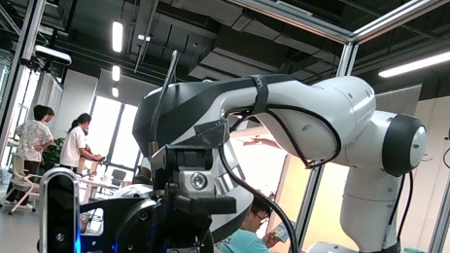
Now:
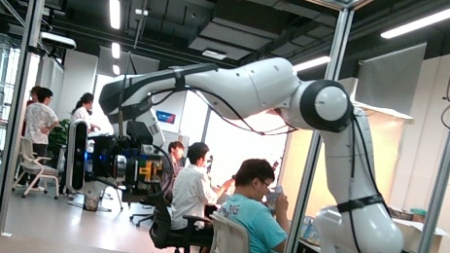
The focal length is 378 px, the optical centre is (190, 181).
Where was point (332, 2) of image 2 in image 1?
[337, 35]
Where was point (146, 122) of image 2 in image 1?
moved
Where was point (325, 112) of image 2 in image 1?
moved
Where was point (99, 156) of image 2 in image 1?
moved
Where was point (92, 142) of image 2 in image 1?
moved
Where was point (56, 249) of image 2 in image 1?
out of view
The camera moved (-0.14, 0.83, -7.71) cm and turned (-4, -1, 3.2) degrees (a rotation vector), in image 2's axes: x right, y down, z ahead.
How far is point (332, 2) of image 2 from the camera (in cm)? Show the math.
In image 1: (337, 35)
Lens distortion: small
Corrected for the turn = (337, 35) rotated by (4, 1, -3.2) degrees = (340, -6)
Disparity in x = 340 - 332 = 8 px, too small to triangulate
Depth by eye ~ 147.4 cm
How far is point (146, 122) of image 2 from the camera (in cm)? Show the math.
In image 1: it moved, so can't triangulate
Depth by eye ~ 73.1 cm
